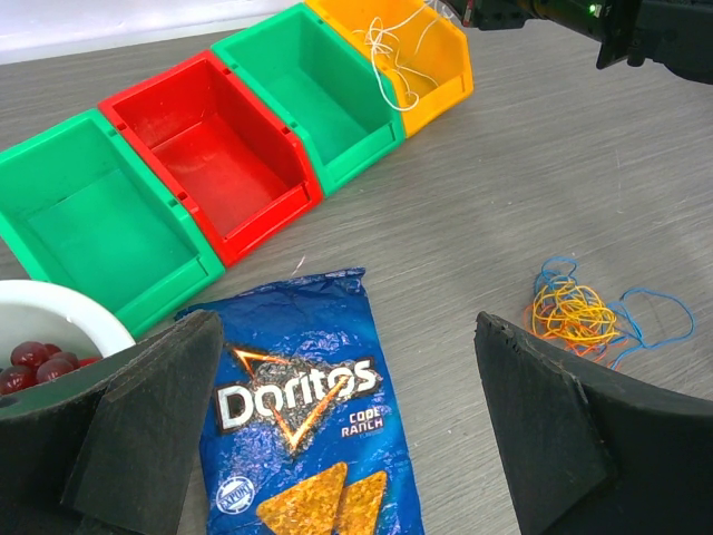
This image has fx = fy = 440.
From the camera's point of view, how much farther is point <411, 56> than point <85, 283> in millimetres?
=> 147
Checking: how far is the chip bag at <302, 407> from my camera right now in millimetres?
=> 364
Given point <181, 39> and point <285, 396>, return the one closer to the camera.
=> point <285, 396>
How far does the camera sit from point <250, 106> in millimetres?
=> 414
How far back from the lens is point <563, 465> in millimetres?
=> 88
